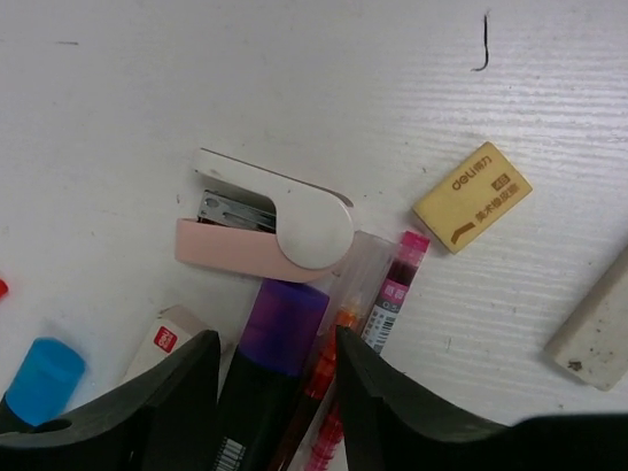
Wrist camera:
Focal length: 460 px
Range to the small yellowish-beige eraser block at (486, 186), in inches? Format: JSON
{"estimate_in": 5.9}

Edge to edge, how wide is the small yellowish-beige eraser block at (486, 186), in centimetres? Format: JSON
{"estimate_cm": 2.1}

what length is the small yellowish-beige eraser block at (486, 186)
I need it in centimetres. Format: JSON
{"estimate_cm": 3.2}

